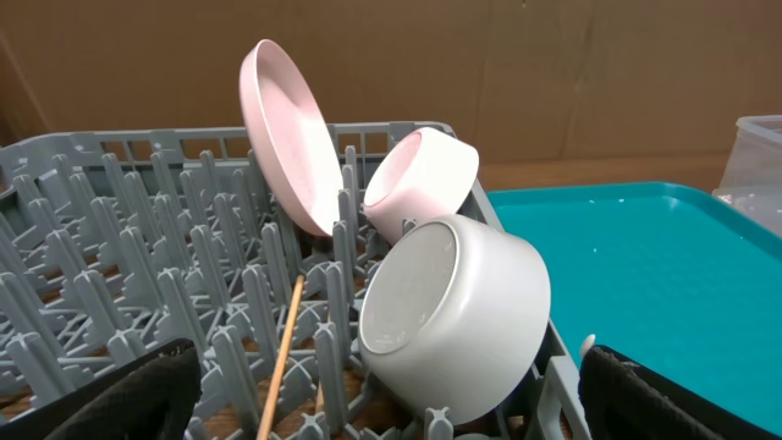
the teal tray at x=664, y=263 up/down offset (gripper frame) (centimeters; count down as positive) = +14
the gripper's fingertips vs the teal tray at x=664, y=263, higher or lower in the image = lower
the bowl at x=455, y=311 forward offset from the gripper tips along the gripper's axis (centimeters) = 7
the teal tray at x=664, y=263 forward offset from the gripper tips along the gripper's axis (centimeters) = 26
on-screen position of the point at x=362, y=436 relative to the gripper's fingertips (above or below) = below
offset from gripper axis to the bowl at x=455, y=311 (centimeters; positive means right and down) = +3, +4
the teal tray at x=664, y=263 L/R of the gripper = right
